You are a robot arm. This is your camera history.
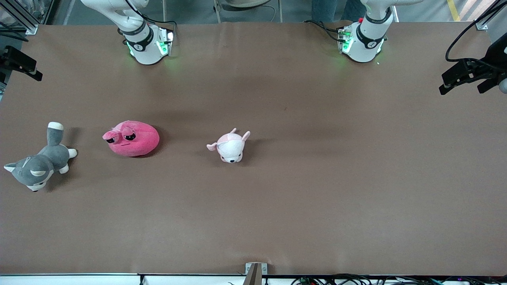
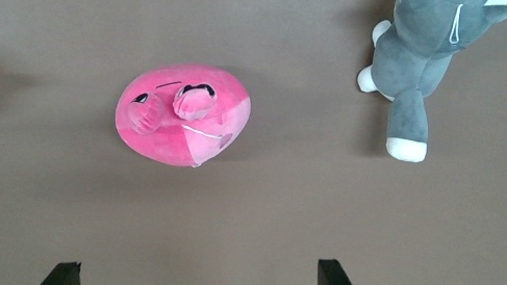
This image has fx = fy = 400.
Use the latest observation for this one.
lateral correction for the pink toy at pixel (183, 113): left
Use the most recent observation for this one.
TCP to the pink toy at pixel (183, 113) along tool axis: 0.306 metres
